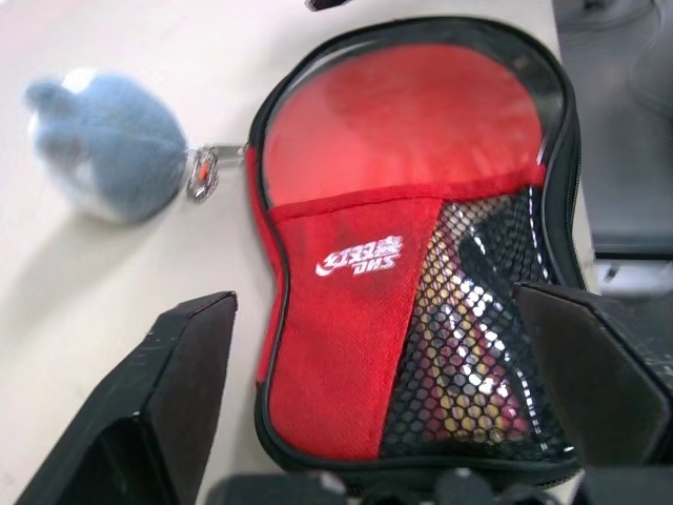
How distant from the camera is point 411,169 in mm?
191

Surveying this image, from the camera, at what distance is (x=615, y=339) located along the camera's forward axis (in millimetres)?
68

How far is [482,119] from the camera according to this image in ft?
0.662

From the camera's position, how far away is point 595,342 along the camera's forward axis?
0.073 metres

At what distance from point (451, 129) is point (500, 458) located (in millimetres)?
148

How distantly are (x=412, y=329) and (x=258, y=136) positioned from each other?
0.484 ft

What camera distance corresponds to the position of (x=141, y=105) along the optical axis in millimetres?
225

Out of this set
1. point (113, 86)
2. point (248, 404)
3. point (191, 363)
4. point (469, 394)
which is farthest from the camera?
point (113, 86)

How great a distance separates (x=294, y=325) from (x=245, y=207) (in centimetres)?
9.7

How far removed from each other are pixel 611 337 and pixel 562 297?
1.7cm

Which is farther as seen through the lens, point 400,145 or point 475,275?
point 400,145

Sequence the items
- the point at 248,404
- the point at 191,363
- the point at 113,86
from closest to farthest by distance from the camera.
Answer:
the point at 191,363 → the point at 248,404 → the point at 113,86

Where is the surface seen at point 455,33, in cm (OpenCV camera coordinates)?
(6.9, -13.0, 24.0)

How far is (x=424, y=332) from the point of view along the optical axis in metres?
0.139

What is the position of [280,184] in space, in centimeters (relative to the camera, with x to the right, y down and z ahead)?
(-2.9, -3.6, 21.1)

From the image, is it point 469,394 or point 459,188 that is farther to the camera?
point 459,188

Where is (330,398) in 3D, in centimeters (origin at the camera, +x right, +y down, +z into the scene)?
(-0.2, 4.7, 13.4)

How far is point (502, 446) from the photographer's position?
0.385 ft

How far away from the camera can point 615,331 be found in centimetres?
6.9

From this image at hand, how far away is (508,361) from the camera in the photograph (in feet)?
0.423

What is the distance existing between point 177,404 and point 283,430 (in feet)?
0.249

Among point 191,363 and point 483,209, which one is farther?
point 483,209
